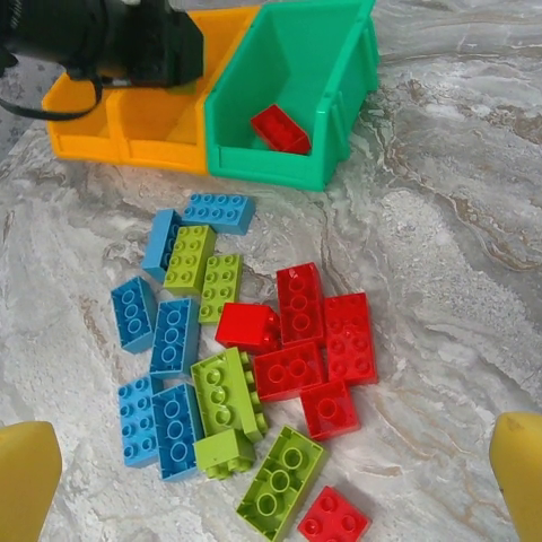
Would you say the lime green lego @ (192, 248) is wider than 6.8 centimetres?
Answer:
no
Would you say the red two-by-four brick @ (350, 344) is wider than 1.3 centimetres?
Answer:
yes
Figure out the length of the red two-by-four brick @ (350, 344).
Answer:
7 centimetres
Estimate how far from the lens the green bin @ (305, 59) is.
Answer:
47 centimetres
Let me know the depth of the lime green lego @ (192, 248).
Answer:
40 centimetres
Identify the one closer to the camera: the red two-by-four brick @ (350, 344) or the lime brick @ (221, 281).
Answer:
the red two-by-four brick
